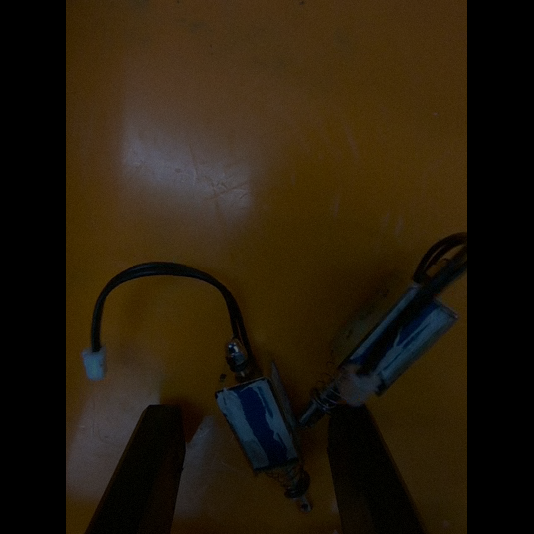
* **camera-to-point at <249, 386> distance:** 8.6 centimeters
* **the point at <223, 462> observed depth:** 10.6 centimeters
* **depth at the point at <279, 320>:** 10.0 centimeters
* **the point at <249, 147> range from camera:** 9.3 centimeters
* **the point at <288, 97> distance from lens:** 9.2 centimeters
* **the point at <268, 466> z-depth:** 9.1 centimeters
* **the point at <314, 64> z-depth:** 9.0 centimeters
